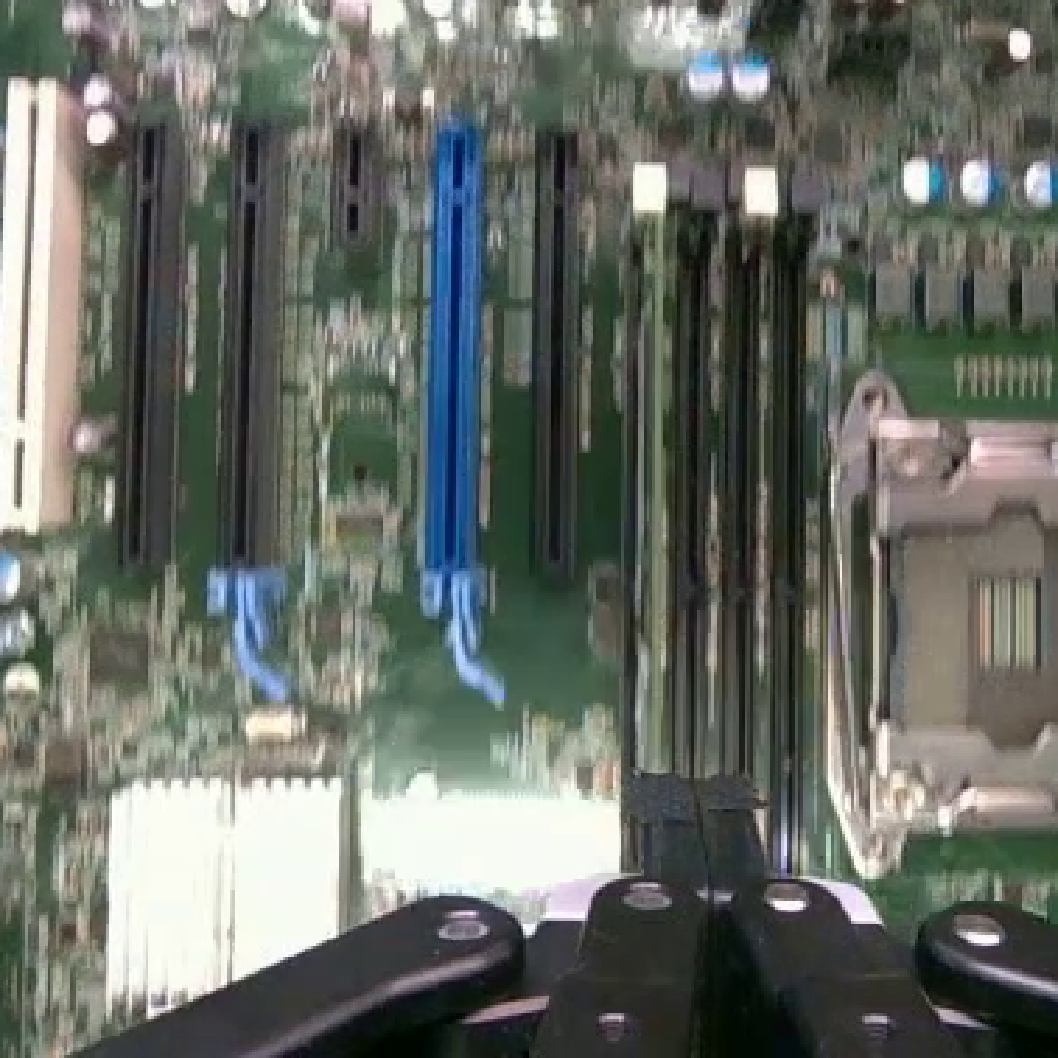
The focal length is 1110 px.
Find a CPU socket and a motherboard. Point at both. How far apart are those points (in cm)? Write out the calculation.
CPU socket: at (1006, 555), depth ≈ 23.2 cm
Motherboard: at (818, 359), depth ≈ 23.4 cm
Difference across the image ≈ 5.7 cm
Depth difference = 23.4 - 23.2 = 0.2 cm
Total distance = sqrt(difference across the image^2 + depth difference^2) = sqrt(5.7^2 + 0.2^2) = 5.7 cm
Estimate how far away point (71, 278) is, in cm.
22.0
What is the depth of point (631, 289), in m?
0.232
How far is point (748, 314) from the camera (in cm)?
23.2
